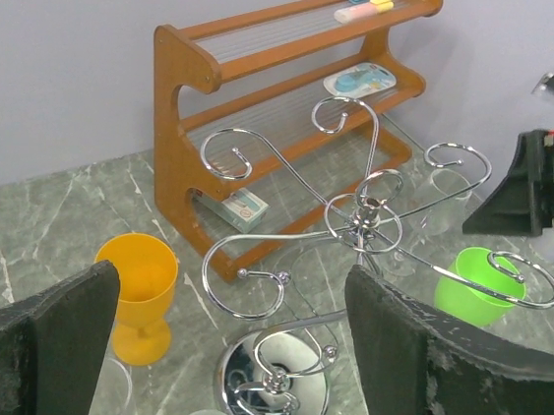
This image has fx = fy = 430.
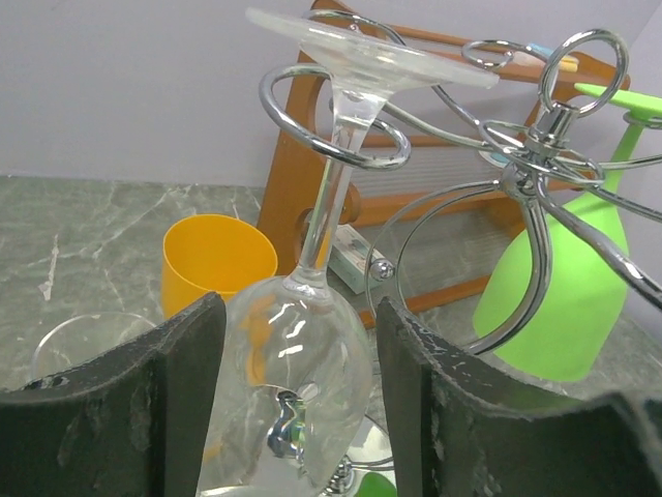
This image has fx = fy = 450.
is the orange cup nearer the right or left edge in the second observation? left
